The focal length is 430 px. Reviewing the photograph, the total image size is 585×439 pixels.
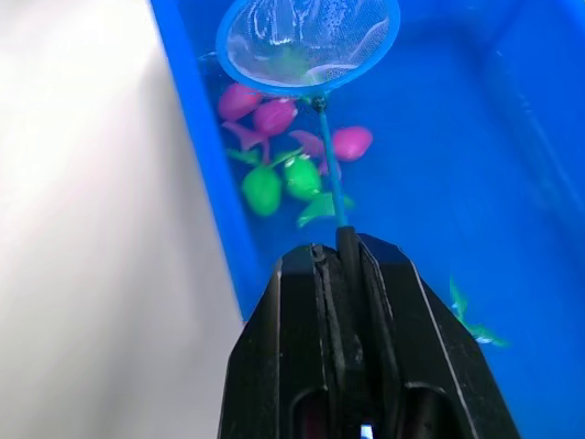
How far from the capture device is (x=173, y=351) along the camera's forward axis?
20.0 cm

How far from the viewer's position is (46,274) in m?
0.215

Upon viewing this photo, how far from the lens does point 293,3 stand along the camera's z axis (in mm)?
174

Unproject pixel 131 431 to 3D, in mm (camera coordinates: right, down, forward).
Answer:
(-71, 93, 188)

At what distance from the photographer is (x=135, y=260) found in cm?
21.6

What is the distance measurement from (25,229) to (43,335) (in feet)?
0.187

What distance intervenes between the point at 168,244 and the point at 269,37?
11.0cm

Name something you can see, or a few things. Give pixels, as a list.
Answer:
- light-blue mesh hoop net (307, 30)

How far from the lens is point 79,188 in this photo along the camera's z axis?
23.3 centimetres

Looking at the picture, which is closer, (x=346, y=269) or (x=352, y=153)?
(x=346, y=269)

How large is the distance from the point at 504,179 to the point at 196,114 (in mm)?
161

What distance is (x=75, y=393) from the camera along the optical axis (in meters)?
0.194

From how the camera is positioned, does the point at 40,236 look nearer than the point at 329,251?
No

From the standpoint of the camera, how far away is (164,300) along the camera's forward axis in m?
0.209

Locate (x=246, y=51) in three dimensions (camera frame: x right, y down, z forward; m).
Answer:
(-0.018, -0.067, 0.173)

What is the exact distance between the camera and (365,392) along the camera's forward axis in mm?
61
